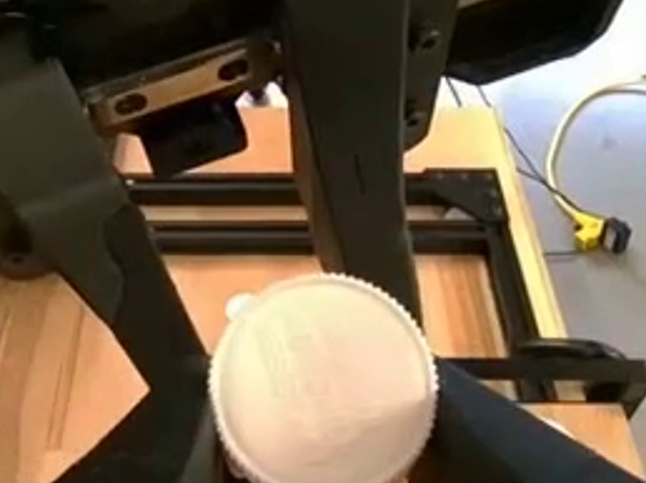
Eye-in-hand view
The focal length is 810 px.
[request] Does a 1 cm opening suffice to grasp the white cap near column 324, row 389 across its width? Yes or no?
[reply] no
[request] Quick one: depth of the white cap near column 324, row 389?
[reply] about 90 mm
